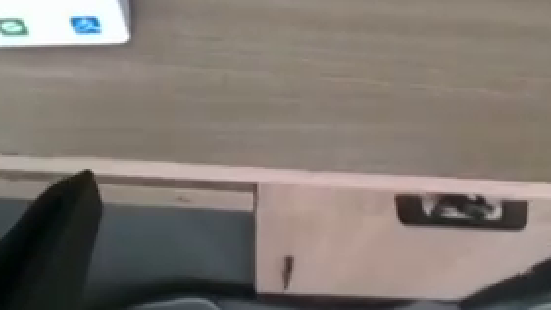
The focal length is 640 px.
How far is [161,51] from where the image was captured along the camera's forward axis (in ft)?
1.42

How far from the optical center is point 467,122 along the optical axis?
1.404 feet

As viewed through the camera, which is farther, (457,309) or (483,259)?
(457,309)

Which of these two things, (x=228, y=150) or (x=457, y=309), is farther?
(x=457, y=309)

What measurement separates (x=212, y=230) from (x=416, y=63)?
75.0 cm

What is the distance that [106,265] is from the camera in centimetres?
110.6

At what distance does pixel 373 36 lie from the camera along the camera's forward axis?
447 millimetres

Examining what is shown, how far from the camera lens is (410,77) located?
437mm

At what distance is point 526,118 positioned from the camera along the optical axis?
0.43 m

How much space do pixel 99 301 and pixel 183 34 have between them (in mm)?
760

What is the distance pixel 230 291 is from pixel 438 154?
0.74 meters

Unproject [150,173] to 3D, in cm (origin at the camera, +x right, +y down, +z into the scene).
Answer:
(-8.0, 1.3, 41.9)

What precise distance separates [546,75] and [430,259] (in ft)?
1.15

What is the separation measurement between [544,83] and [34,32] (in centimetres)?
33.4

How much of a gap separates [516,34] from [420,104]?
0.302 feet

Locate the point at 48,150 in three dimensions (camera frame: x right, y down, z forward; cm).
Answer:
(-14.0, -0.2, 40.4)

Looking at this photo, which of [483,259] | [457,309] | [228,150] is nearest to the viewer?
[228,150]

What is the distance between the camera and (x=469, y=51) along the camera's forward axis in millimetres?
447

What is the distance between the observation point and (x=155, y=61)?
43.0 cm

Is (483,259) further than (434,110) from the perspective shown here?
Yes

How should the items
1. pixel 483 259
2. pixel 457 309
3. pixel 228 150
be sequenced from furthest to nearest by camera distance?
pixel 457 309 → pixel 483 259 → pixel 228 150

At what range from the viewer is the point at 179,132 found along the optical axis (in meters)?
0.41

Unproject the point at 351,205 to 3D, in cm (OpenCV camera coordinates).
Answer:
(6.4, 4.3, 53.8)
